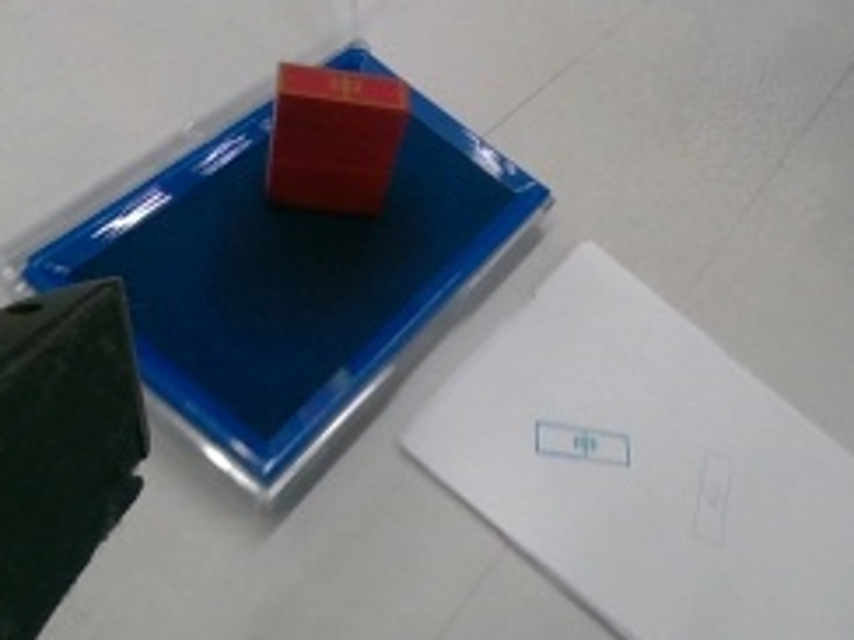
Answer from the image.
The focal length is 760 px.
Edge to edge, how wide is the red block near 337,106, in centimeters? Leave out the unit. 3.1
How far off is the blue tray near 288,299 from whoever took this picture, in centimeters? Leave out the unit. 20.3
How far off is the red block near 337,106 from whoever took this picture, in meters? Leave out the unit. 0.185
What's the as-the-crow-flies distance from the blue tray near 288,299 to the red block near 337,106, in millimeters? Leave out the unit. 51
